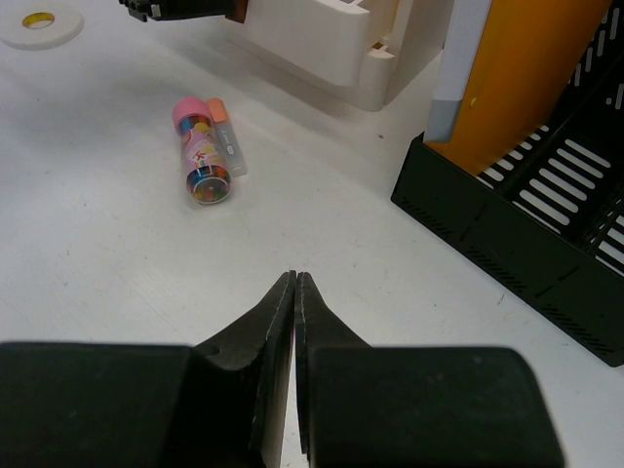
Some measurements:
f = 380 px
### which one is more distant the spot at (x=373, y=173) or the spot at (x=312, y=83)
My answer is the spot at (x=312, y=83).

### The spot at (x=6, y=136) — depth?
Roughly 0.433 meters from the viewpoint.

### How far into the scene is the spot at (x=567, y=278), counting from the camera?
About 0.304 meters from the camera.

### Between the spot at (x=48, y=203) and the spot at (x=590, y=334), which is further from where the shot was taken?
It's the spot at (x=48, y=203).

